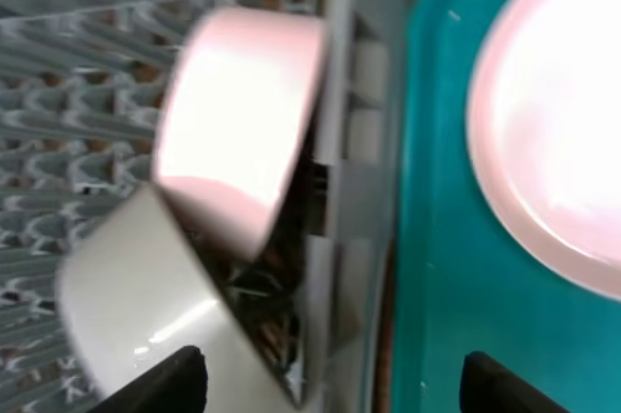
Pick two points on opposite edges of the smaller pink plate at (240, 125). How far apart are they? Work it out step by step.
Actual size ~ 5.5 cm
Edge pixels: (164, 101), (303, 145)
Apparent size = sqrt((303 - 164)**2 + (145 - 101)**2) = 146 px
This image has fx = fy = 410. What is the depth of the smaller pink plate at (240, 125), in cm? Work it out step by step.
Distance from the camera = focal length * actual size / apparent size = 410 * 5.5 / 146 = 15.4 cm
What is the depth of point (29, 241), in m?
0.362
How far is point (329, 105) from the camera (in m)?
0.160
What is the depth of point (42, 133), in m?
0.343
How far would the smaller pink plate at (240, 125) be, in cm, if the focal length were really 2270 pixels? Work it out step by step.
Distance from the camera = focal length * actual size / apparent size = 2270 * 5.5 / 146 = 85.5 cm
